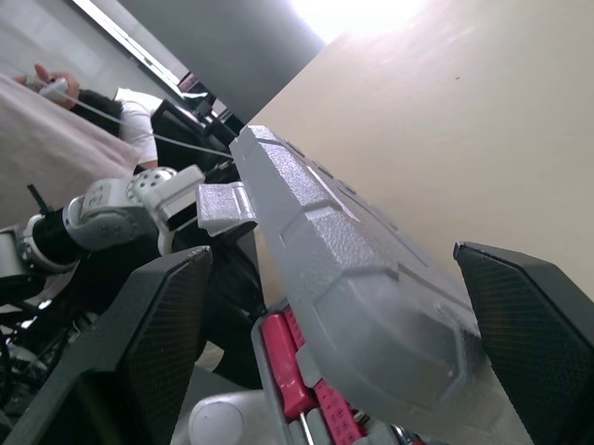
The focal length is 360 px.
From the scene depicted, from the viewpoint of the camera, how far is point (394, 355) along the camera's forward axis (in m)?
0.072

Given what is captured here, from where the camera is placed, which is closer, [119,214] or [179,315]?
[179,315]

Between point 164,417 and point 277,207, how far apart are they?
0.070 m

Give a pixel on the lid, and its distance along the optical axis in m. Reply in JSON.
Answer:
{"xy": [344, 279], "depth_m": 0.079}

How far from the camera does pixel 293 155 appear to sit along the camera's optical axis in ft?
0.498

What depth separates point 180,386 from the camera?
75mm

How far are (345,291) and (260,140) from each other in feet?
0.367

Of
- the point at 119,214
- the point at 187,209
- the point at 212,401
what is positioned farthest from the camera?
the point at 212,401

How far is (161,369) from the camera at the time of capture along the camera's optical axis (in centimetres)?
6.7

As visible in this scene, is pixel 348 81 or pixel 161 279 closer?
pixel 161 279

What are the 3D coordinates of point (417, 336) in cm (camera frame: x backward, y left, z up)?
(-7.3, -2.4, -2.3)

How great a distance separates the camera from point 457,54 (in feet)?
1.255

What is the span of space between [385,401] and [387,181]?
0.280m

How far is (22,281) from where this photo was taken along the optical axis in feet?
1.159

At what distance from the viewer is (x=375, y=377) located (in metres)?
0.073

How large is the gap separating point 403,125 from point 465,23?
15.4cm

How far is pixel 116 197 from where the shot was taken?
334mm

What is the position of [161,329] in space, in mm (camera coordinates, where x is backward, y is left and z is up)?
(-67, 25, -20)
